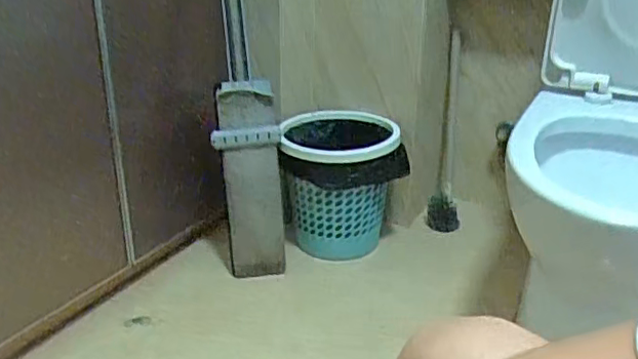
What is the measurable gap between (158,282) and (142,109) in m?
0.349

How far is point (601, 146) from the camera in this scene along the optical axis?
3.365 ft

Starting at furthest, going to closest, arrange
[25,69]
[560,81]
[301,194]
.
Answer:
[301,194] > [560,81] > [25,69]

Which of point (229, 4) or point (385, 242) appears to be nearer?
point (229, 4)

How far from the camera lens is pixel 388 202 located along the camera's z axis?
53.28 inches

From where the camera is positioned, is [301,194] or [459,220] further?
[459,220]

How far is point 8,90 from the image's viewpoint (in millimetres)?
1016

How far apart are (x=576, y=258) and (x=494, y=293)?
332 mm

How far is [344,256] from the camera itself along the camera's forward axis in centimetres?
132.6

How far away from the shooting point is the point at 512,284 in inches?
45.15

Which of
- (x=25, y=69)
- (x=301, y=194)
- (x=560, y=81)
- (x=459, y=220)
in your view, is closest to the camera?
(x=25, y=69)

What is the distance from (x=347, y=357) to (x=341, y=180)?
35.3 cm

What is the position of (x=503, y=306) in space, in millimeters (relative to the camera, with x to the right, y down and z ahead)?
(347, 239, 1149)

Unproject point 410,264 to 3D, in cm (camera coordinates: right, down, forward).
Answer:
(20.8, 19.1, 137.8)

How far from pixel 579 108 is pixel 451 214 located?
1.459 feet

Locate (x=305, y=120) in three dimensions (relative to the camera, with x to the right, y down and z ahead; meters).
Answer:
(-0.030, -0.129, 1.331)

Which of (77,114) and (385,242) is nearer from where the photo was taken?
(77,114)

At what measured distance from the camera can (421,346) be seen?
39.0 cm

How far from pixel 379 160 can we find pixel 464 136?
37.4cm

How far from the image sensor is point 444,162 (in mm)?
1535

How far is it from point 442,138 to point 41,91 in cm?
87.4

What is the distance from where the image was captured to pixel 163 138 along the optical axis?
1189mm

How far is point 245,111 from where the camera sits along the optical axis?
1190 millimetres
